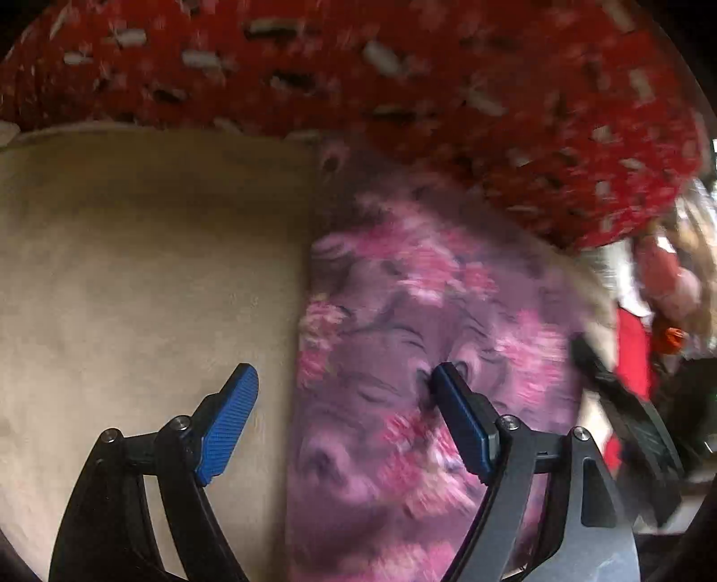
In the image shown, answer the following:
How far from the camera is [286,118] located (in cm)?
18.0

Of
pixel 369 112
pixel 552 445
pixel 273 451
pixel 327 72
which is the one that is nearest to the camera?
pixel 552 445

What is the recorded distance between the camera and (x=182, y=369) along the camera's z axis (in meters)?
0.11

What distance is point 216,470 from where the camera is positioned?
6.4cm

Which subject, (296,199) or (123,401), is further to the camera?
(296,199)

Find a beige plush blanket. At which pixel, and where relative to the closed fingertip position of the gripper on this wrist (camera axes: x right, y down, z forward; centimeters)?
(134,269), offset (-10.5, -4.7, -2.3)

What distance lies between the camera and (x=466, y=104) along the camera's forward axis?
6.07 inches

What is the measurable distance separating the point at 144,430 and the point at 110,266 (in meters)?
0.08

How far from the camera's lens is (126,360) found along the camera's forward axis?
0.10 meters

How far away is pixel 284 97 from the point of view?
0.529 ft

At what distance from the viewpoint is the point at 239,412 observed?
0.09m

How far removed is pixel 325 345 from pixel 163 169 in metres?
0.14

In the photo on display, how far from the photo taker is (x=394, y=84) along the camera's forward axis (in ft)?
0.49

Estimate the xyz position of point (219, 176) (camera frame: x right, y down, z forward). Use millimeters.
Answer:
(-73, -68, 139)

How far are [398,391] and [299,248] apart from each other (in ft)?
0.29

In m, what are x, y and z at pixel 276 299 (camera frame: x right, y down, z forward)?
(-0.033, 0.003, 0.129)

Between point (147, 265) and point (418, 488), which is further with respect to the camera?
point (147, 265)

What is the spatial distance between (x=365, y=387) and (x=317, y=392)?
20mm
